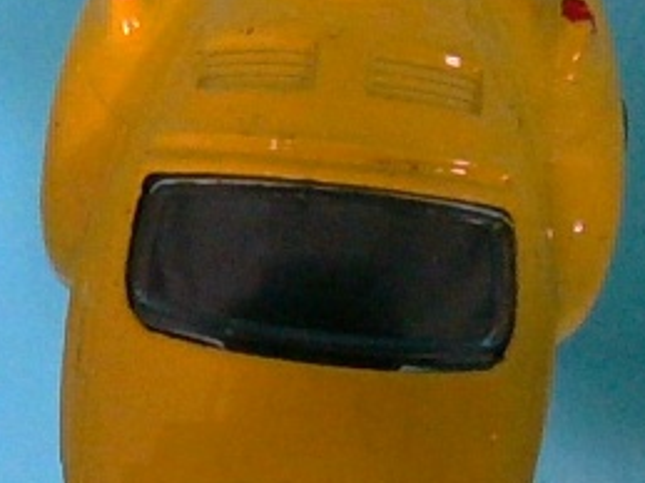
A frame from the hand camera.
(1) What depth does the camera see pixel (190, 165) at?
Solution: 7.0 centimeters
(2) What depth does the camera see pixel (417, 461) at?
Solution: 7.0 centimeters
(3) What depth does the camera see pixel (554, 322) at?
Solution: 7.5 centimeters
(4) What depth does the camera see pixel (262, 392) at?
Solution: 6.9 centimeters
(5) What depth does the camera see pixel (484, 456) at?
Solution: 7.2 centimeters
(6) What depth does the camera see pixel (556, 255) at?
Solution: 7.9 centimeters
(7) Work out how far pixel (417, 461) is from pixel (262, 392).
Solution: 1.2 centimeters
